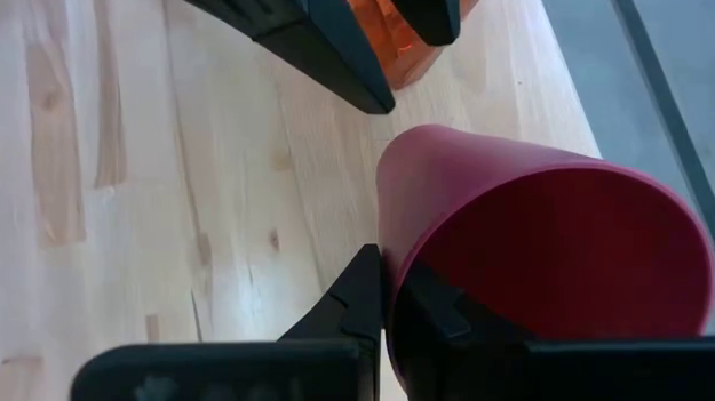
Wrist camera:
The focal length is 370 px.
**What's the distance from my viewpoint to the spot at pixel 434,161? Round it. Answer in a sentence.**
The depth of the spot at pixel 434,161 is 12 cm.

**What's the distance from my viewpoint to the spot at pixel 518,152? Round it. Answer in a sentence.**
The depth of the spot at pixel 518,152 is 10 cm.

**What's the distance from my viewpoint to the spot at pixel 32,279? Round it. Answer in a sentence.**
The depth of the spot at pixel 32,279 is 34 cm.

**What's the distance from my viewpoint to the spot at pixel 340,200? Round it. Answer in a sentence.**
The depth of the spot at pixel 340,200 is 23 cm.

**What's the distance from my viewpoint to the spot at pixel 346,241? Round it. Answer in a sentence.**
The depth of the spot at pixel 346,241 is 22 cm.

**What's the distance from my viewpoint to the spot at pixel 144,208? Round it. Answer in a sentence.**
The depth of the spot at pixel 144,208 is 36 cm.

**Please estimate how far the spot at pixel 32,279 lies from the spot at pixel 340,200. Round it. Answer in a sentence.**
The Euclidean distance from the spot at pixel 32,279 to the spot at pixel 340,200 measures 32 cm.

**I want to know how far the spot at pixel 483,54 is from the camera. Round it. Answer in a sentence.**
From the lens, the spot at pixel 483,54 is about 25 cm away.

